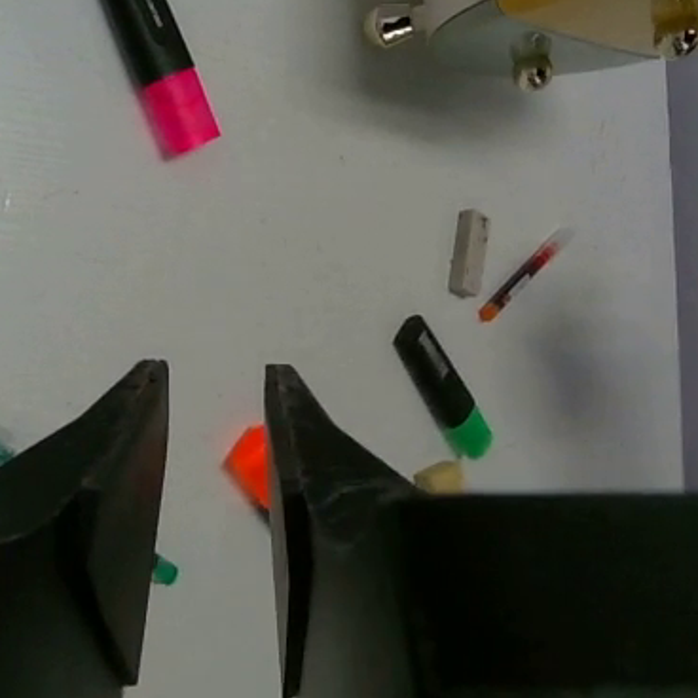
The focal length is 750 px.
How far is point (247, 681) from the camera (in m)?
0.355
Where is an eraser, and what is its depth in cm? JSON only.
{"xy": [473, 222], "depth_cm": 47.9}
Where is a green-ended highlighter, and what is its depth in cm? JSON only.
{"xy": [448, 397], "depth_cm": 44.9}
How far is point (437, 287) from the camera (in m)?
0.468
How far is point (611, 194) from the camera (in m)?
0.651
